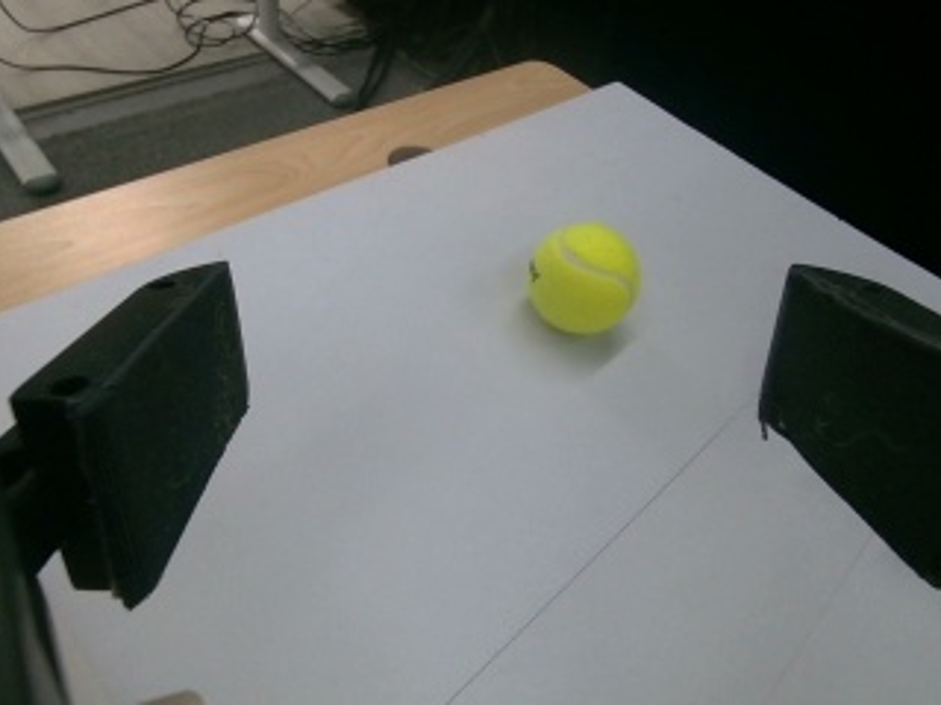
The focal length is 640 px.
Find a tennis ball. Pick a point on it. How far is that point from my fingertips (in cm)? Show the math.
Where the fingertips would meet: pixel (492, 325), depth ≈ 10.8 cm
Tennis ball: pixel (583, 265), depth ≈ 35.8 cm
Ahead = object depth − fingertip depth = 35.8 − 10.8 = 25.0 cm
Right of the fingertips ≈ 6.2 cm
Down from the fingertips ≈ -4.4 cm
Total distance = √(ahead² + right² + down²) = √(25.0² + 6.2² + (-4.4)²) = 26.1 cm
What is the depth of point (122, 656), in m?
0.242
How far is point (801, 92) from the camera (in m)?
1.149
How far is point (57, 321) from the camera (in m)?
0.345
